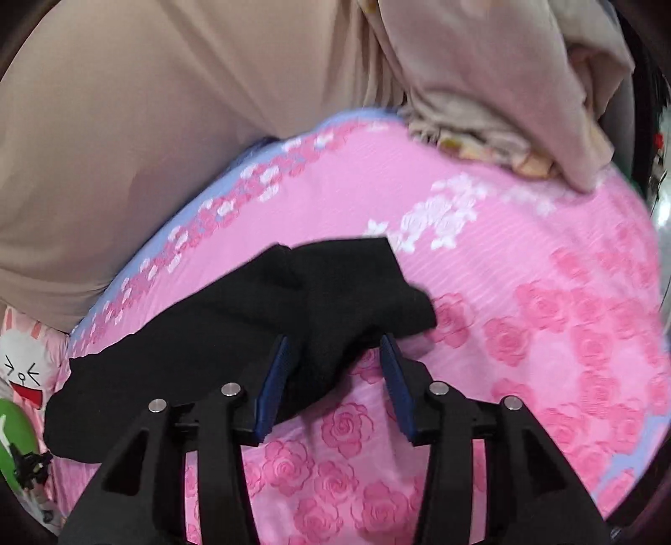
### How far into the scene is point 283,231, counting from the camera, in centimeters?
Around 28.3cm.

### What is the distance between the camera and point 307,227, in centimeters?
Roughly 26.9cm.

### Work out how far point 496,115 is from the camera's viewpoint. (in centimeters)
About 22.7cm.

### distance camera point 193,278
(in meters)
The camera is 0.311m from point 193,278.

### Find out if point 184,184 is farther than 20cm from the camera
yes

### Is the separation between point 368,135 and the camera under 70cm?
yes

